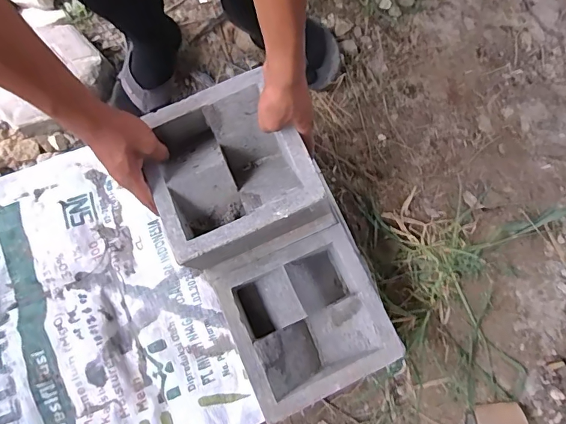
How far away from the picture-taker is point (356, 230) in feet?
2.25

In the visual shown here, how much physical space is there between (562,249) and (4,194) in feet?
3.15

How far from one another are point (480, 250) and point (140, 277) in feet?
1.80

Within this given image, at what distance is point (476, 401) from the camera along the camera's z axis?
0.62 metres

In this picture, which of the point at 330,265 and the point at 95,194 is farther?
the point at 95,194

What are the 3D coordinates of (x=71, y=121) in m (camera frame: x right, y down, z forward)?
(-0.211, -0.092, 0.432)

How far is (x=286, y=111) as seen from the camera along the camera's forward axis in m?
0.48

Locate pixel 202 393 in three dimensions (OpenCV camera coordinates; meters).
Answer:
(-0.119, 0.270, 0.653)

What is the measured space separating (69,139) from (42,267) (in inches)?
9.09

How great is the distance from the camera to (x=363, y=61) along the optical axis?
760 millimetres

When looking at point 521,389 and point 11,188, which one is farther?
point 11,188

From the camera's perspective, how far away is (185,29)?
2.699ft

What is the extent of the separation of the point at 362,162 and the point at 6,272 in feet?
2.05

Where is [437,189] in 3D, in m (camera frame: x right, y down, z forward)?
(0.261, -0.039, 0.690)

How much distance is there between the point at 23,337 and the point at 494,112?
2.940 feet

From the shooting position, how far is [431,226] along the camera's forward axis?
673mm

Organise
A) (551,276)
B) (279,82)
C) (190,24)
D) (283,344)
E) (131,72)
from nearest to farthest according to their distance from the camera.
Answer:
(279,82), (283,344), (551,276), (131,72), (190,24)

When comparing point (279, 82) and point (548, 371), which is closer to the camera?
point (279, 82)

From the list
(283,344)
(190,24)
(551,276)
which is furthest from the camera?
(190,24)

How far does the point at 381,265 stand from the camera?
66.5cm

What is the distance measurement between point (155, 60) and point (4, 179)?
34.3cm

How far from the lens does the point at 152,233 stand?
0.71m

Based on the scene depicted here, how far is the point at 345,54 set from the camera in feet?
2.49
